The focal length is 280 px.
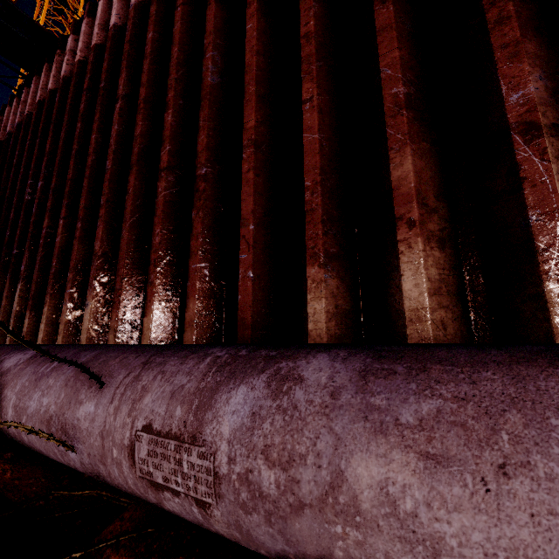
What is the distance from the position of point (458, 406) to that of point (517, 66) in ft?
5.09

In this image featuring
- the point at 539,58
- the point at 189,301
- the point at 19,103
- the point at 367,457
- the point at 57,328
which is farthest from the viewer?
the point at 19,103

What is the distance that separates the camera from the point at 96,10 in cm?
470

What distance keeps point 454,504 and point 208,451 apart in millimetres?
645

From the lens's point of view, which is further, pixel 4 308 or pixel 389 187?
pixel 4 308

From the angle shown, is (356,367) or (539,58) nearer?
(356,367)

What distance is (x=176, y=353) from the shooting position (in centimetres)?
127

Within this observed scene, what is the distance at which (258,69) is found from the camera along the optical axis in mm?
2193

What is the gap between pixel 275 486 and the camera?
72 cm

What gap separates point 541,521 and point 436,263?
3.35 ft

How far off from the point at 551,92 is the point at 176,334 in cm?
262

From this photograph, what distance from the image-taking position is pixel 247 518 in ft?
2.52

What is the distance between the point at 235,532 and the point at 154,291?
6.14 ft

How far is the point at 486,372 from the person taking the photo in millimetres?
658

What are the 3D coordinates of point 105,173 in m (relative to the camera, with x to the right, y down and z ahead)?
(-1.99, -1.21, 3.19)

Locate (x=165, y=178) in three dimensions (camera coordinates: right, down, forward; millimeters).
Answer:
(-1041, -921, 2553)

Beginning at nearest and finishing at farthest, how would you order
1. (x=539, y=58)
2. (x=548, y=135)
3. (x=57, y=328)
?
(x=548, y=135) → (x=539, y=58) → (x=57, y=328)

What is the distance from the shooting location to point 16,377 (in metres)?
1.74

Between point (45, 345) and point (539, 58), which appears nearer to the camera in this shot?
point (539, 58)

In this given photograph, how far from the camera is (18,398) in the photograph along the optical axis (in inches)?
63.2

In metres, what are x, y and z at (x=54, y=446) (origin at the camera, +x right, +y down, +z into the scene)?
(-1.10, 0.82, 1.36)

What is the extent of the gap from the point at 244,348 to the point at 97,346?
1.17 metres

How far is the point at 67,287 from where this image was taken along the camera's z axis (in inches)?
124
